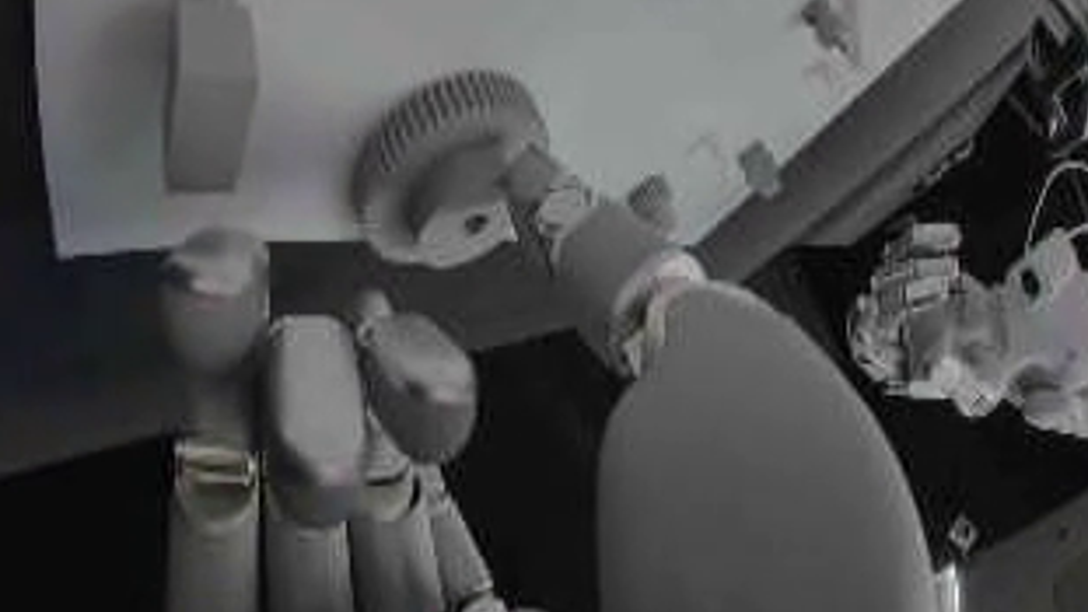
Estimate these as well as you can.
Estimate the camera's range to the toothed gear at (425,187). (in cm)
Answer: 11.7cm
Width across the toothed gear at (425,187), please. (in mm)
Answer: 33mm
